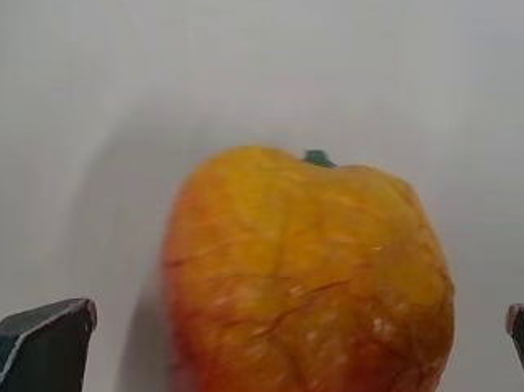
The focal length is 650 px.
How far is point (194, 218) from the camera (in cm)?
10.5
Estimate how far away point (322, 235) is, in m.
0.101
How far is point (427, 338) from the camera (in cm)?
10.3
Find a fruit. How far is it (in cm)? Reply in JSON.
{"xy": [304, 343], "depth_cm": 9.5}
